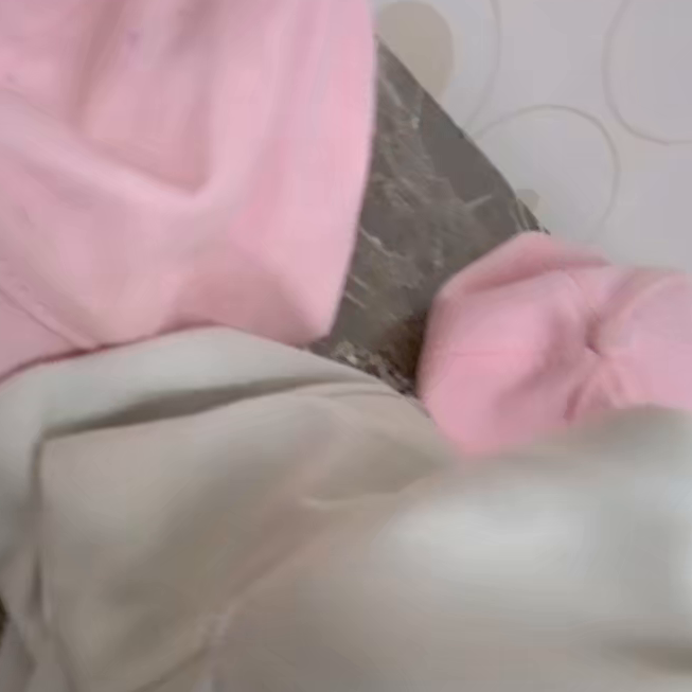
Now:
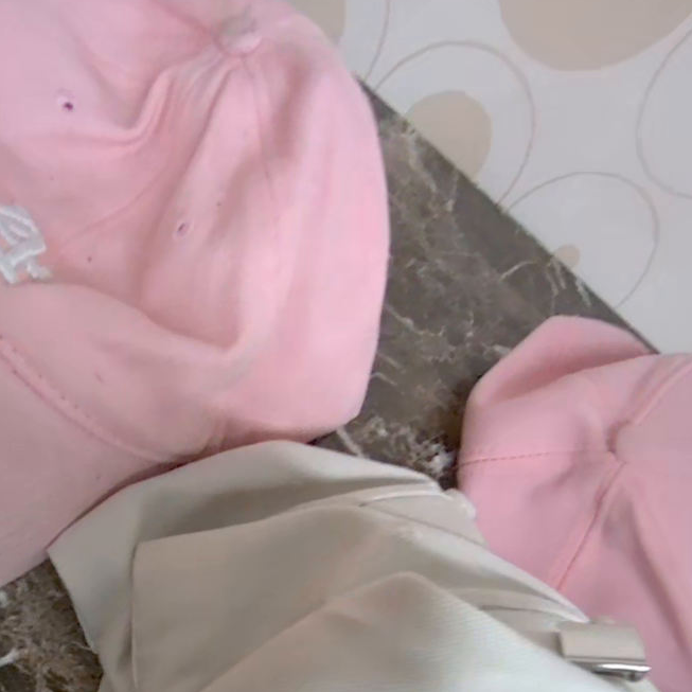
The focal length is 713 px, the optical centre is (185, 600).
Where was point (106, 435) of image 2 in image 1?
[34, 302]
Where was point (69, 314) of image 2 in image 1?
out of view
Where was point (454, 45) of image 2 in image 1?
out of view
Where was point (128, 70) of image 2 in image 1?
out of view
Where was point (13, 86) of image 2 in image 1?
out of view
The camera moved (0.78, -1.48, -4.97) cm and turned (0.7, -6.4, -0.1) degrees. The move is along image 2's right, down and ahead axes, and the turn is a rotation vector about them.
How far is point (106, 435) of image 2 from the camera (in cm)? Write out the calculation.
Match in image 1: (34, 302)
Lens distortion: small, but non-square pixels can throw off triangulation
Estimated depth ≈ 21.7 cm
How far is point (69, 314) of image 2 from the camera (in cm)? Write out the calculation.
Match in image 1: out of view, so can't triangulate
Estimated depth ≈ 20.0 cm
